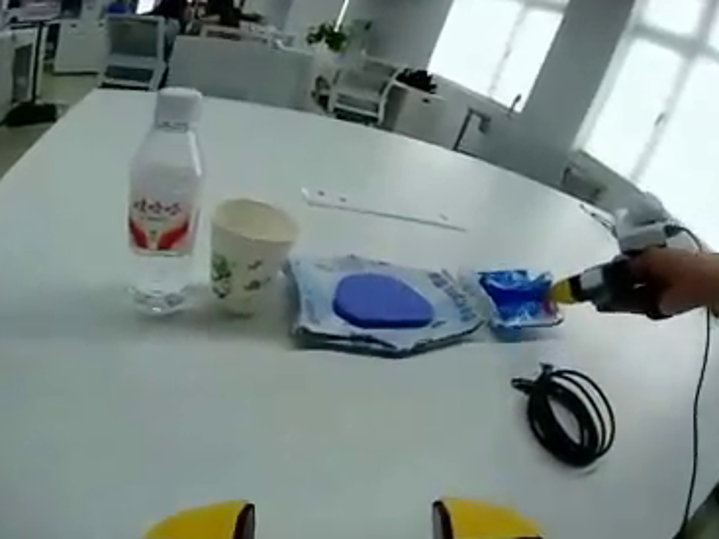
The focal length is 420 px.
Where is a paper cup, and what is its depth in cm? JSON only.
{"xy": [251, 263], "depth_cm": 31.1}
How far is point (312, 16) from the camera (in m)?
4.604
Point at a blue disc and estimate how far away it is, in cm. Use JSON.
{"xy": [369, 298], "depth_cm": 40.4}
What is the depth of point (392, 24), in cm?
452.6
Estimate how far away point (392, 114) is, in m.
3.152
